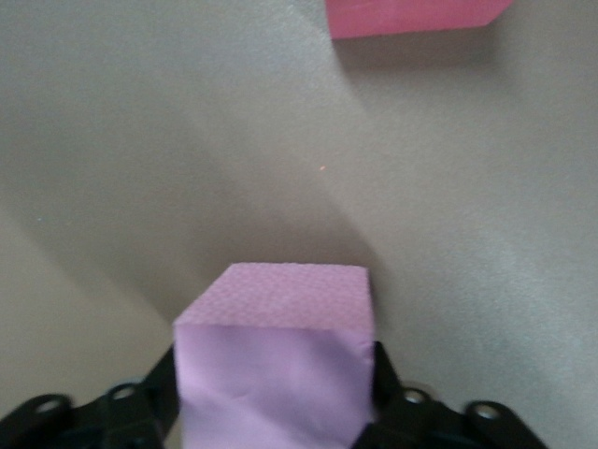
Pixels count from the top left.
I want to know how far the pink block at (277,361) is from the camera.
It's roughly 10.4 centimetres from the lens.
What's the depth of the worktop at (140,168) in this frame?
Looks like 16.3 centimetres.
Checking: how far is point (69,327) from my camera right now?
About 18.5 centimetres.
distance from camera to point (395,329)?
Looks like 16.3 centimetres.
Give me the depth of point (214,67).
Estimated at 15.0 centimetres.
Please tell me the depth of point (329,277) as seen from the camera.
14.5 centimetres, roughly.
